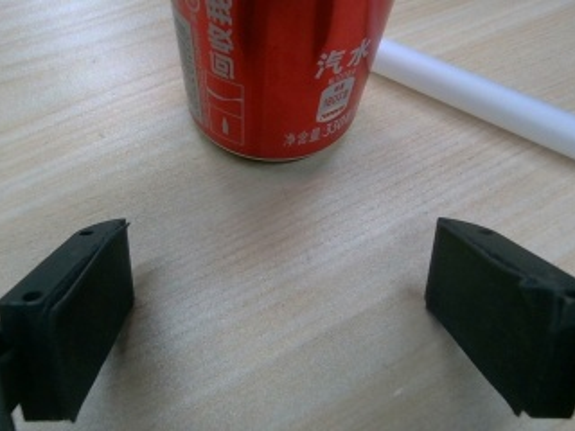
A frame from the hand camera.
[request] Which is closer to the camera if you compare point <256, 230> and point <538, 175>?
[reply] point <256, 230>
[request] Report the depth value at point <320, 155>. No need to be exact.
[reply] ~0.13 meters
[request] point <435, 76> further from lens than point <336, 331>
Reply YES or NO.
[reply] YES
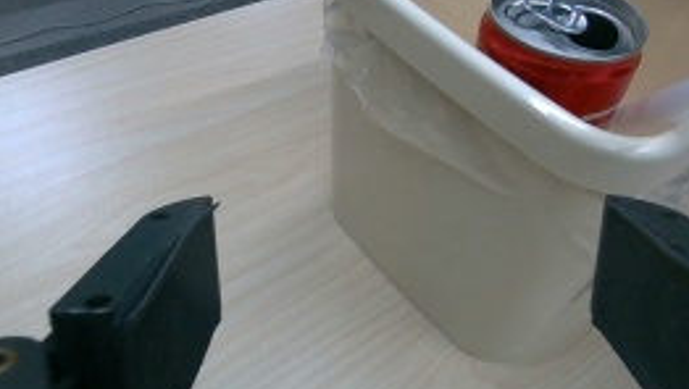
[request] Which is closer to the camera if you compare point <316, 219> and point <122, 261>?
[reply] point <122, 261>
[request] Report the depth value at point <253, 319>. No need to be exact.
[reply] ~0.28 meters
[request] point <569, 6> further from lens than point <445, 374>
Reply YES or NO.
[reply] NO
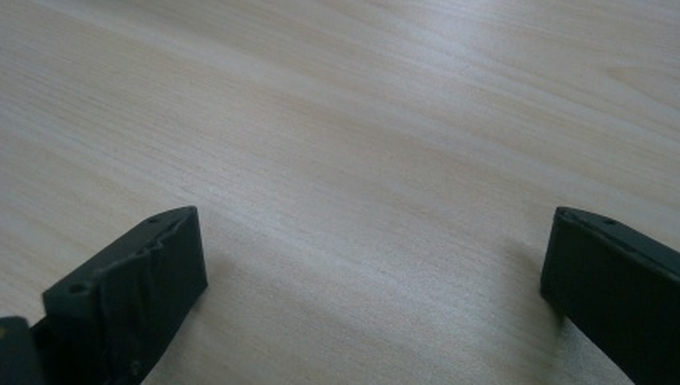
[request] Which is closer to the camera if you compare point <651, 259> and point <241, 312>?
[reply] point <651, 259>
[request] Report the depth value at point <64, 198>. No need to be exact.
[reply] ~0.12 meters
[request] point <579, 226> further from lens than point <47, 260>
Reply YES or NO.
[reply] NO
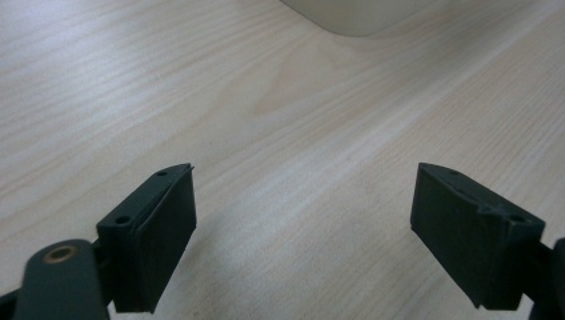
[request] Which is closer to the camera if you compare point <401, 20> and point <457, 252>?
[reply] point <457, 252>
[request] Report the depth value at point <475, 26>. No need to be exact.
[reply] ~0.19 meters
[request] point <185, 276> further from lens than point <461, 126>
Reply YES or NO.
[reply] NO
